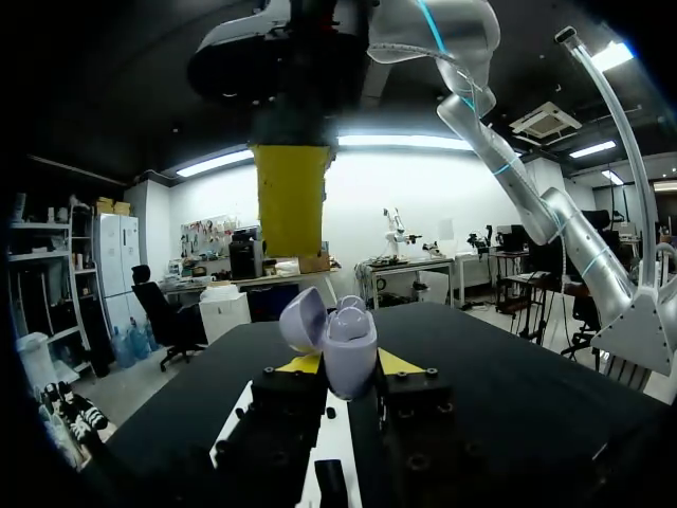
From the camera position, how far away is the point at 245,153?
8.354 feet

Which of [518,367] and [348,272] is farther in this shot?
[348,272]

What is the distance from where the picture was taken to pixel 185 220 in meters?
2.90

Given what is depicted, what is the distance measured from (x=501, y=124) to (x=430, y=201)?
83.45 inches

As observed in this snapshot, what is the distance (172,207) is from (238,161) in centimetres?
149.3

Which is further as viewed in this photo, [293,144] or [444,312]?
[444,312]

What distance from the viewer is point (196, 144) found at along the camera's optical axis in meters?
2.45

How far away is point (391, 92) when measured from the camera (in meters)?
2.50

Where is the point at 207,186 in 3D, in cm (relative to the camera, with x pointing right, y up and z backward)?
(-239.5, 130.8, -292.1)

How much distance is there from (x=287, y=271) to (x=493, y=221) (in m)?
3.33

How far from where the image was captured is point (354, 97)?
8.119 feet

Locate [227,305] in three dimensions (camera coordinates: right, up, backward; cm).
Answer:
(-122.5, -37.6, -190.3)

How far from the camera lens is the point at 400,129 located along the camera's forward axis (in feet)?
8.98

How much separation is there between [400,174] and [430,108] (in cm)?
126.4

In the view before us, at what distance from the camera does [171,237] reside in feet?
9.45

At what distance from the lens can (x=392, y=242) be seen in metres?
2.83

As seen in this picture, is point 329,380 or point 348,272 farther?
point 348,272

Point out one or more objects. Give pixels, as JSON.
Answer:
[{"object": "lid", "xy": [302, 319]}]
